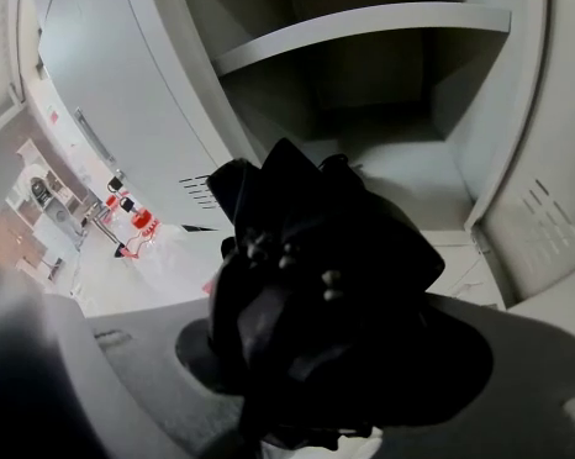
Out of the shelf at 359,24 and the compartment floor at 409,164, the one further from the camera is the compartment floor.
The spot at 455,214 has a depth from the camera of 17.7 centimeters.
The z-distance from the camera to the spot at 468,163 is 17.0 centimeters.
